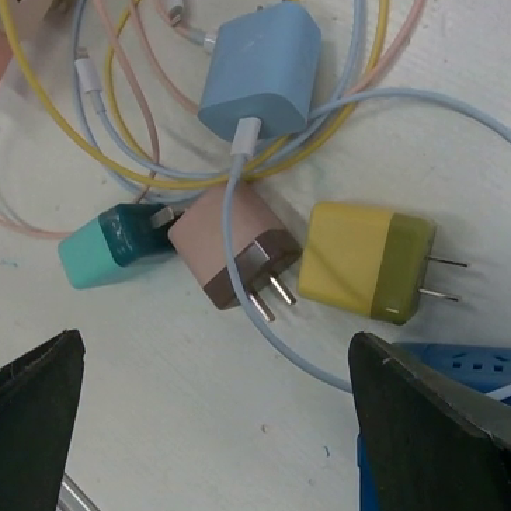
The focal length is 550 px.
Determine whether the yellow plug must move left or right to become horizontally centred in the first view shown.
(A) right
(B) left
(B) left

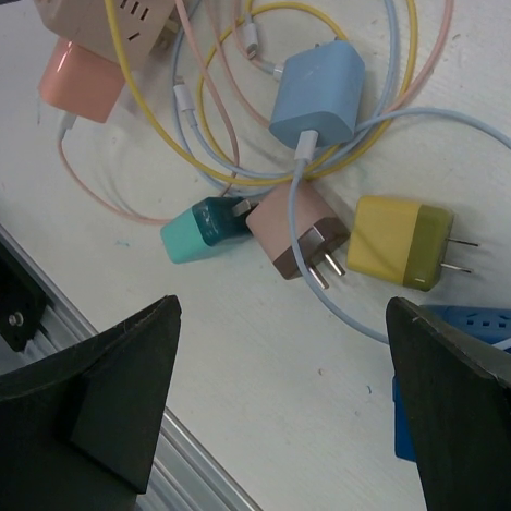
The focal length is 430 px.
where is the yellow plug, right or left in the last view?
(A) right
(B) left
(A) right

